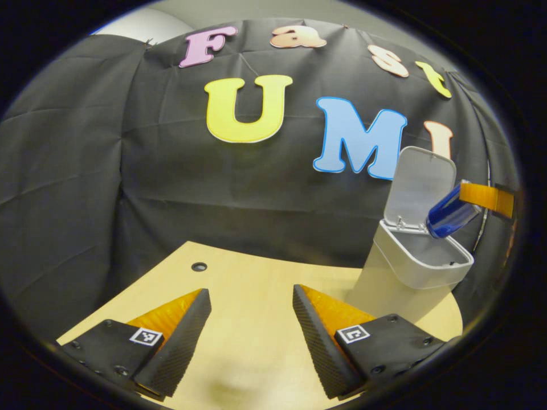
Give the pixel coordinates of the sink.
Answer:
I can't answer that: there isn't a sink in the photo.
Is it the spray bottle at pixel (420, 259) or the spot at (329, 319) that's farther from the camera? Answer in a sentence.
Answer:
I can't tell, because I don't see any spray bottle.
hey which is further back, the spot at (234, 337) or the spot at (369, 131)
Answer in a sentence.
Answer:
Between the spot at (234, 337) and the spot at (369, 131), the one lying at greater depth is the spot at (369, 131).
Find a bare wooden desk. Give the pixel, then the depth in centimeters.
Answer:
(238, 285), 50.3 cm
